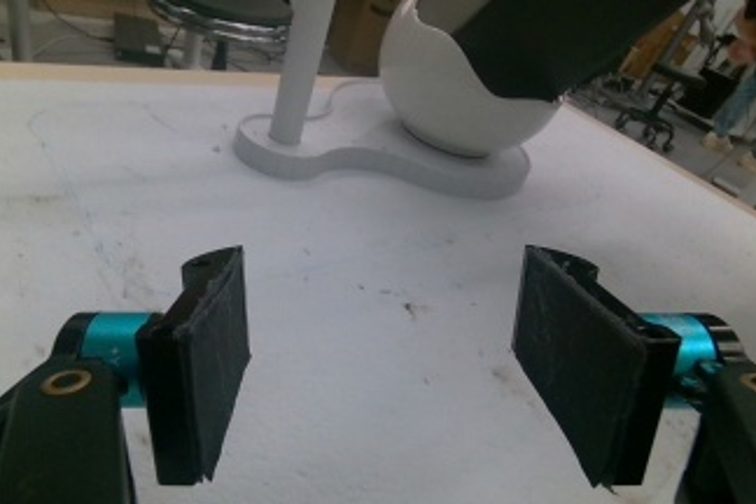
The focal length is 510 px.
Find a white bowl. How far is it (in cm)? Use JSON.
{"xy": [474, 122], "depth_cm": 33.8}
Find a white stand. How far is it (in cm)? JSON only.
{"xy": [358, 138], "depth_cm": 34.6}
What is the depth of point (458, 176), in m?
0.348
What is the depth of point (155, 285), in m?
0.209
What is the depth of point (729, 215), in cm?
50.3
